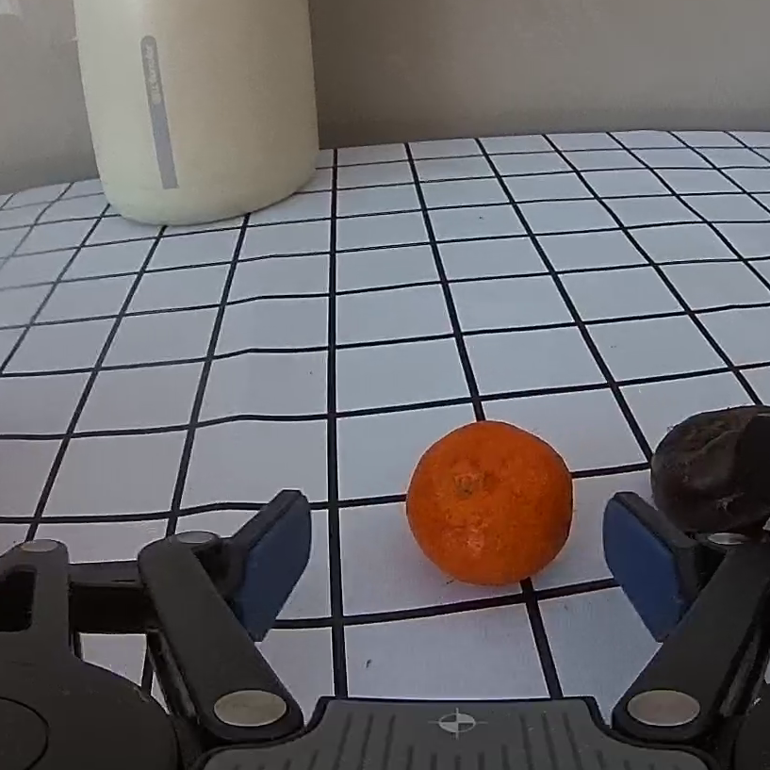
> Does the orange located at (492,494) surpass 2 centimetres in width? (Y/N)
Y
> Given the orange located at (492,494) and the cream thermos jug, return the one farther from the camera. Answer in a sentence.
My answer is the cream thermos jug.
